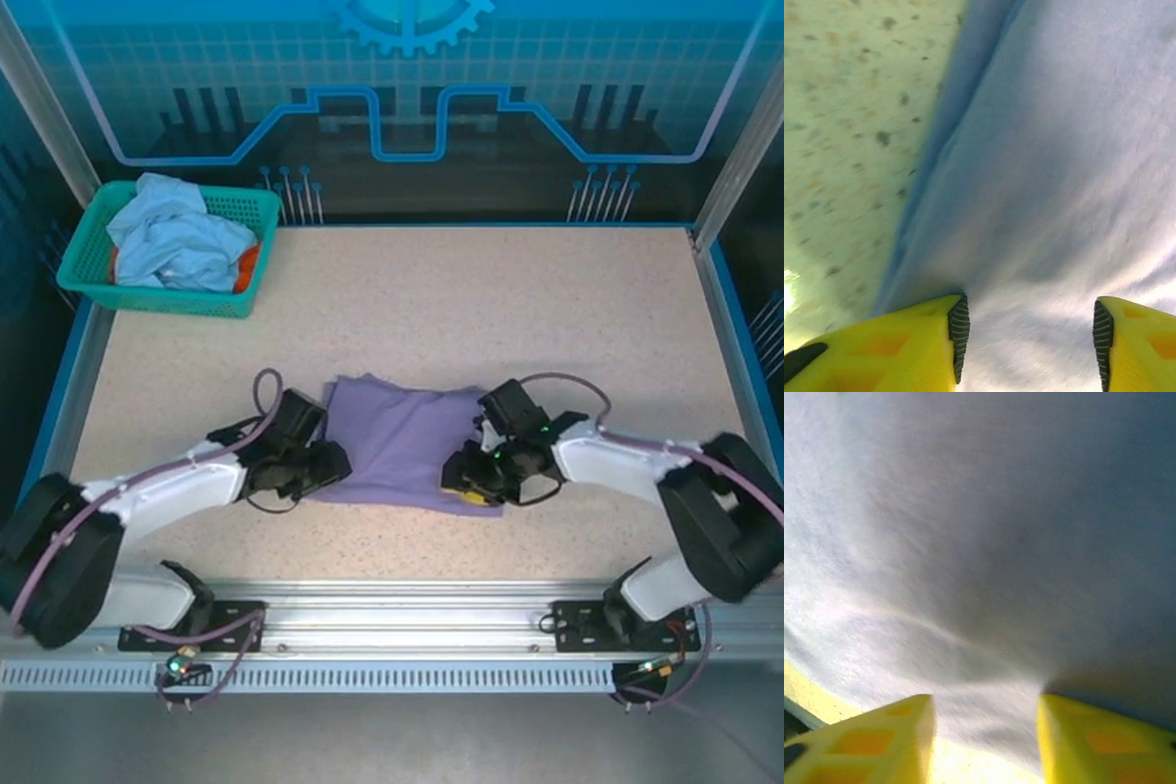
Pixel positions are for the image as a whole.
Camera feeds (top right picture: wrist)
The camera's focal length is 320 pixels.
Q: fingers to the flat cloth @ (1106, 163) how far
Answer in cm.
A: 5.8 centimeters.
